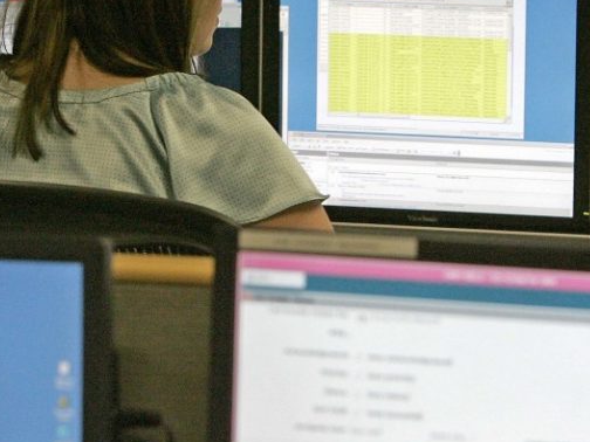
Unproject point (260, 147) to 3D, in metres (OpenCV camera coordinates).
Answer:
(-0.04, -0.08, 3.09)

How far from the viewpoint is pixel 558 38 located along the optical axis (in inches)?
155

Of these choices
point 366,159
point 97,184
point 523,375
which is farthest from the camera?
point 366,159

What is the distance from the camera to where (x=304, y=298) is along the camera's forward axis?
5.79 feet

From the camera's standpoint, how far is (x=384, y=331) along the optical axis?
1.76m

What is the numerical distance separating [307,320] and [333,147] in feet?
7.66

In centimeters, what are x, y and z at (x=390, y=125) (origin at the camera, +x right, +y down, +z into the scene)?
(13, -13, 405)

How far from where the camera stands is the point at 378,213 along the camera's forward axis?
4107 mm

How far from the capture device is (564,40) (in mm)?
3935

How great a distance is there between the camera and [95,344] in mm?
1744

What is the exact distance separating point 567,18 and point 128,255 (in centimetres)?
194

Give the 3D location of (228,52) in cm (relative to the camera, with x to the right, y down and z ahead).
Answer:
(-9, -24, 414)

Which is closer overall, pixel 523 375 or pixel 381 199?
pixel 523 375

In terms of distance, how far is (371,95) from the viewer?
404cm

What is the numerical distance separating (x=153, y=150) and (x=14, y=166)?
0.15m

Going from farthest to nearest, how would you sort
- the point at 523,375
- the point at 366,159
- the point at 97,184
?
the point at 366,159, the point at 97,184, the point at 523,375

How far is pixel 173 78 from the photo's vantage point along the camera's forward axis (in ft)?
10.4

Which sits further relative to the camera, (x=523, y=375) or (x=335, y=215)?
(x=335, y=215)

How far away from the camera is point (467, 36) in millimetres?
3963

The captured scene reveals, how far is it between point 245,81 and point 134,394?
2129mm

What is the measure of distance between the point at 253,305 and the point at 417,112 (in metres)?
2.26

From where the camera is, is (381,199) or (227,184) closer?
(227,184)

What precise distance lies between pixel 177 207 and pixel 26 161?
0.82 m
